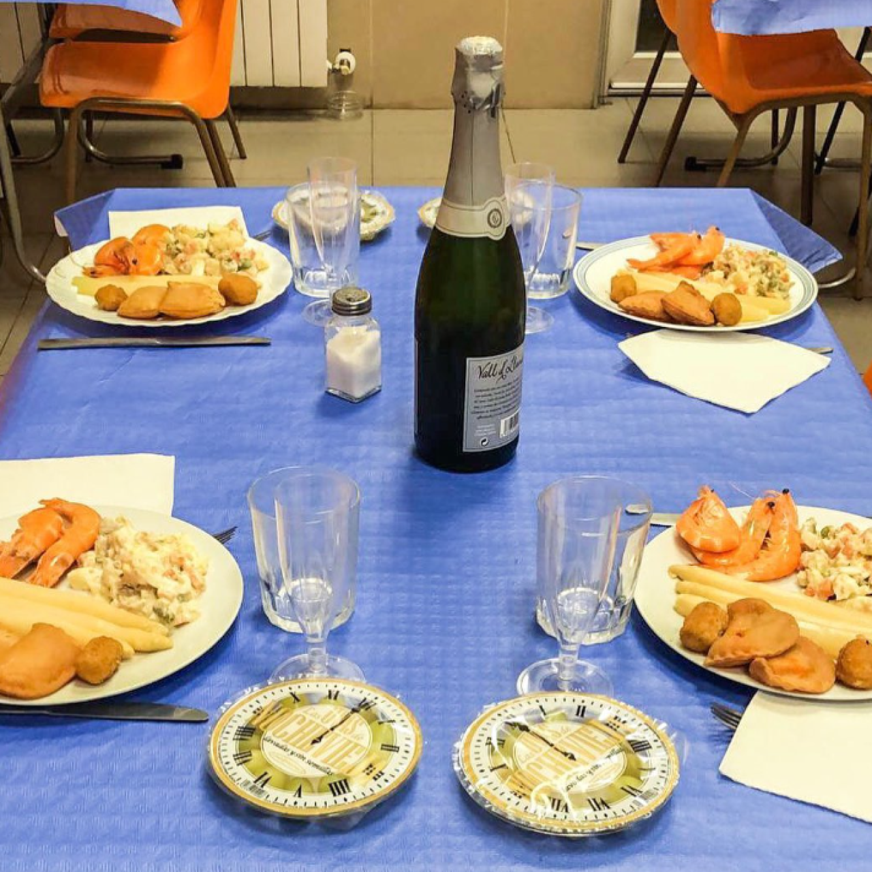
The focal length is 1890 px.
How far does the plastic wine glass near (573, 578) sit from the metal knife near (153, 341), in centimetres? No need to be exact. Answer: Best guess: 55 cm.
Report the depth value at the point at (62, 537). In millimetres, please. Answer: Somewhere near 1345 mm.
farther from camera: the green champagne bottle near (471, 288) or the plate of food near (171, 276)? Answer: The plate of food, by depth.
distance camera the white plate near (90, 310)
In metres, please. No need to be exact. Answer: It's about 1.68 m away.
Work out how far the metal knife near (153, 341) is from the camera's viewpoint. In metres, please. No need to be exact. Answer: It's roughly 1.66 m from the lens.
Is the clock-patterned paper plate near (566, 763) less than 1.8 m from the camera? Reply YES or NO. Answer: YES
